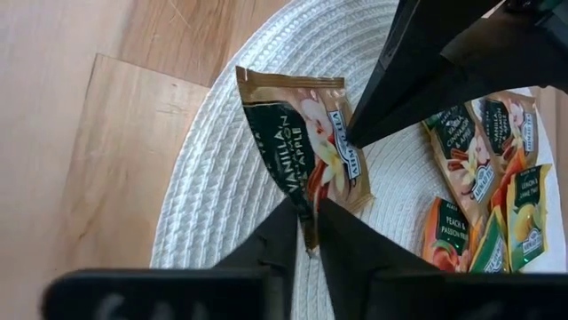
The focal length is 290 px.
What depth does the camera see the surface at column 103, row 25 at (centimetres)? Approximately 9.6 centimetres.
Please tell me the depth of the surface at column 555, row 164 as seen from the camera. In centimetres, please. 29.2 centimetres, roughly.
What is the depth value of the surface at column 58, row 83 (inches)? The surface at column 58, row 83 sits about 3.5 inches away.
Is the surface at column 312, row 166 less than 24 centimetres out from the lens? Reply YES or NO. YES
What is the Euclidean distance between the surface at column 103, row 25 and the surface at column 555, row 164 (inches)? It comes to 15.5 inches.
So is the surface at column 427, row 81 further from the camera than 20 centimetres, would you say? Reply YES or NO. NO
